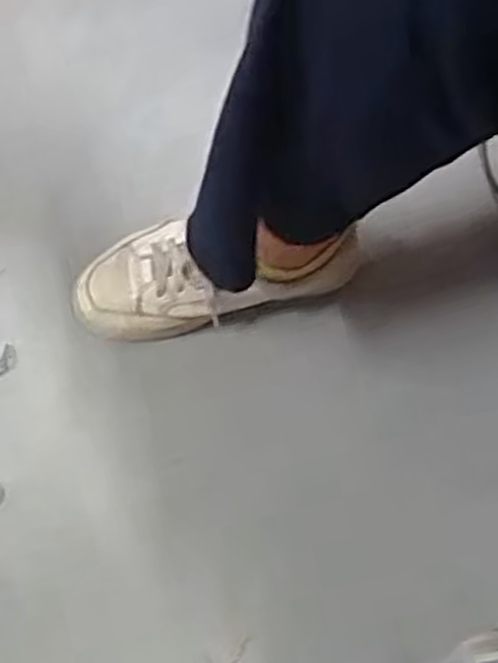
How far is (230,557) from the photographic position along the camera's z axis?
0.628 m

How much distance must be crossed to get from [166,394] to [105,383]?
5.1 cm

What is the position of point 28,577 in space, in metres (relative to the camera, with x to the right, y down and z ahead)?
(-0.172, 0.193, 0.596)

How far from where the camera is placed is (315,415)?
66.4cm

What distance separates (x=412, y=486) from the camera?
651 mm

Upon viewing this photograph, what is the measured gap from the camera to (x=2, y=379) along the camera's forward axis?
2.096 ft

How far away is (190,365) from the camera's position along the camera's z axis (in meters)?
0.665

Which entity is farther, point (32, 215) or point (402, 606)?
point (32, 215)

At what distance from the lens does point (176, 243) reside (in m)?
0.637

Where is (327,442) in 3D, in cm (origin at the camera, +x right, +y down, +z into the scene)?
(6.4, 9.3, 66.0)

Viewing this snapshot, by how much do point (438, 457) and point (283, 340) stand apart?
0.517ft

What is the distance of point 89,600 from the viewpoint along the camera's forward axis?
1.969 feet

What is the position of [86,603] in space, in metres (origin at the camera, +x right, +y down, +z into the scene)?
(-0.127, 0.215, 0.599)

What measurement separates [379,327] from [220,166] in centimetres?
27.4

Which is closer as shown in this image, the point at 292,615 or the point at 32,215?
the point at 292,615

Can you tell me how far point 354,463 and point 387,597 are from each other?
10.9 centimetres

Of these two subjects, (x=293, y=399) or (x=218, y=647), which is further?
(x=293, y=399)

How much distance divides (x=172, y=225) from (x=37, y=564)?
292 mm

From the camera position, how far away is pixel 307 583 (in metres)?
0.626

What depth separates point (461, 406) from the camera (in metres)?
0.664

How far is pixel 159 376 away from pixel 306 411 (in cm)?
12.5
